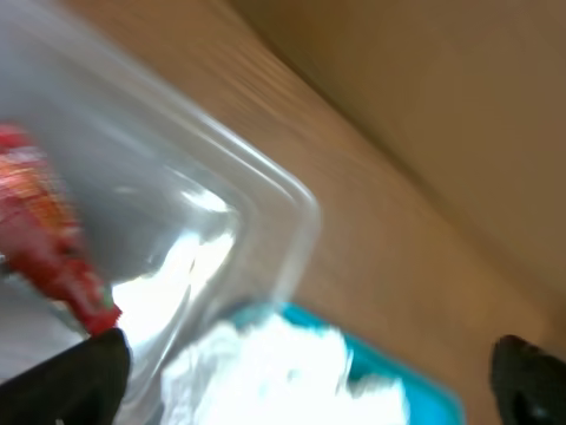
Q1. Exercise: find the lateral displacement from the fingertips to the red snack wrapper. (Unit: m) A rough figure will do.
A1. With respect to the gripper tips, the lateral displacement of the red snack wrapper is 0.15 m to the left.

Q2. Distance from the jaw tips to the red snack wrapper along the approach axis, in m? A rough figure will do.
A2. Looking down the gripper's axis, the fingertips are behind the red snack wrapper by 0.11 m.

